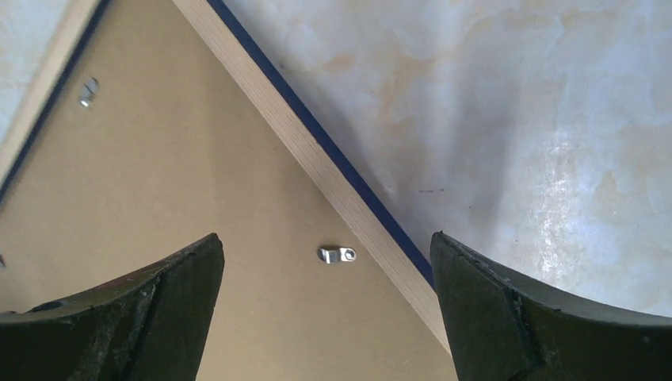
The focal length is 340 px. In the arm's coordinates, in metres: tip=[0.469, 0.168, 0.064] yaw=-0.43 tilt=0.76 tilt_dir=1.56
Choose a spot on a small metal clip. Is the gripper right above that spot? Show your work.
Small metal clip: at (334, 254)
Spot straight below the gripper: (350, 221)
Error right in the picture ≈ -0.011 m
Error up in the picture ≈ -0.022 m
Picture right, in the arm's axes = (cos(yaw), sin(yaw)) = (cos(-0.43), sin(-0.43)) = (0.909, -0.417)
Picture up, in the arm's axes = (-sin(yaw), cos(yaw)) = (0.417, 0.909)
Move = error right × picture right + error up × picture up = -0.011 × (0.909, -0.417) + (-0.022) × (0.417, 0.909) = (-0.019, -0.015) m
Target = tip + move = (0.469, 0.168) + (-0.019, -0.015) = (0.450, 0.153) m
Distance to move = √((-0.019)² + (-0.015)²) = 0.024 m
Lined up (within 0.02 m)? 0.024 ≥ 0.02, so no
